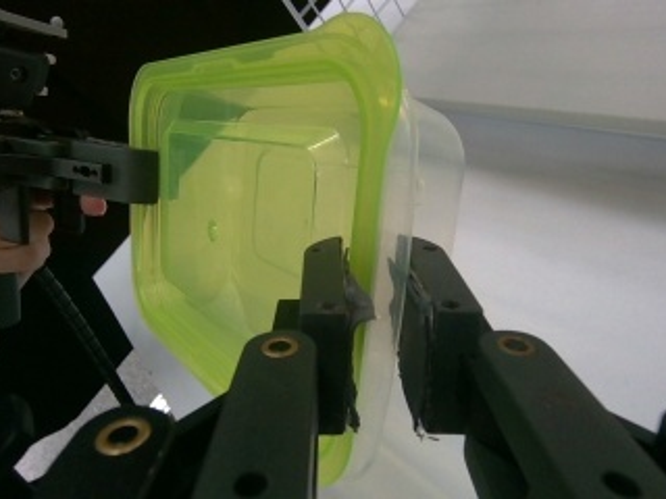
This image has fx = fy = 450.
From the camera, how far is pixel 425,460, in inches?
8 in.
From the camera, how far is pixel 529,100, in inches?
11 in.
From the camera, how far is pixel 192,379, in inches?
13 in.
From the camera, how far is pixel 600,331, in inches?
8 in.
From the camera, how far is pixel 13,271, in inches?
11 in.
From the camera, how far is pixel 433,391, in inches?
3 in.
